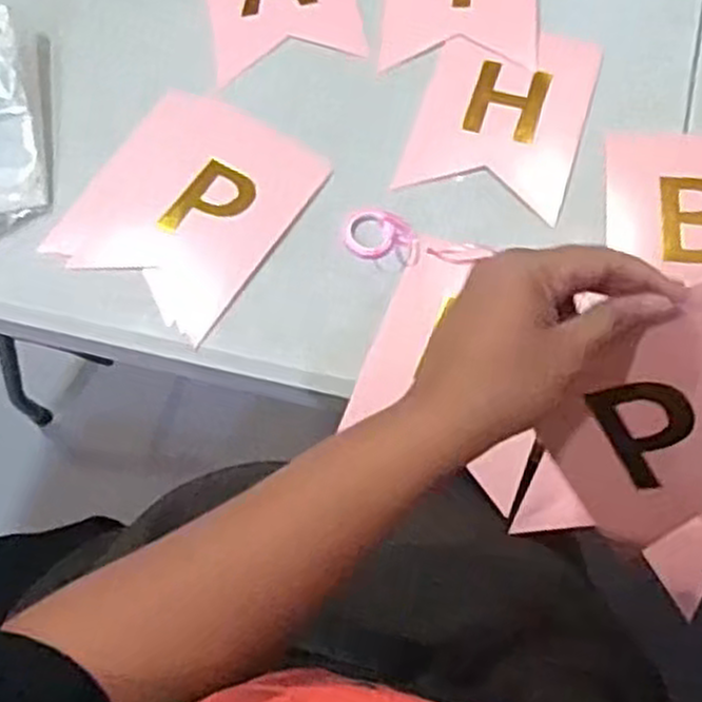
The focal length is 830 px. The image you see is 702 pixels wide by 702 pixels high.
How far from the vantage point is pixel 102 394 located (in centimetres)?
131.1

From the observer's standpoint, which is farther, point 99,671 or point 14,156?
point 14,156

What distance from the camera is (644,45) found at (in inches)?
24.70

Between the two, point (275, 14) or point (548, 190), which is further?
point (275, 14)

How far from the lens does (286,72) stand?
65.1 centimetres

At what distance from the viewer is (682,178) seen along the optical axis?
1.874ft

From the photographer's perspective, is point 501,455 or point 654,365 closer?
point 654,365

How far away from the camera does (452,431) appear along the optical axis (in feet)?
1.120

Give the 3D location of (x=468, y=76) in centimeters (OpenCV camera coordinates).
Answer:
(9.2, -21.1, 63.1)

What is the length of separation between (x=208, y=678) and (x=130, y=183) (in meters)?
0.407

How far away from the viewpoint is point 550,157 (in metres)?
0.600

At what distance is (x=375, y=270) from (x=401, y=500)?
0.270 meters

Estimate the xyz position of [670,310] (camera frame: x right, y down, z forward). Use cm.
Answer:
(14.0, -1.8, 35.6)

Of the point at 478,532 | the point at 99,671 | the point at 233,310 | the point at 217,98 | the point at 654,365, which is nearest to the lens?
the point at 99,671

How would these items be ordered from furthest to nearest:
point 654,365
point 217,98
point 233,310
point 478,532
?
point 217,98, point 233,310, point 478,532, point 654,365

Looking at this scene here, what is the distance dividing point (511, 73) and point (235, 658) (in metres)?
0.483

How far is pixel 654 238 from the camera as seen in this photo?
0.564 meters

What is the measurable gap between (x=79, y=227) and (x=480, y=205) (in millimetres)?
291

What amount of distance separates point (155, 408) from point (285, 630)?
3.394ft

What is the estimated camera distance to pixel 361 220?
590mm

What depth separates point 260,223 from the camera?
594mm

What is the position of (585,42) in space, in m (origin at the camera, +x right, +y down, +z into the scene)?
(0.184, -0.240, 0.634)

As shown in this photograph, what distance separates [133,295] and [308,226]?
0.431 ft
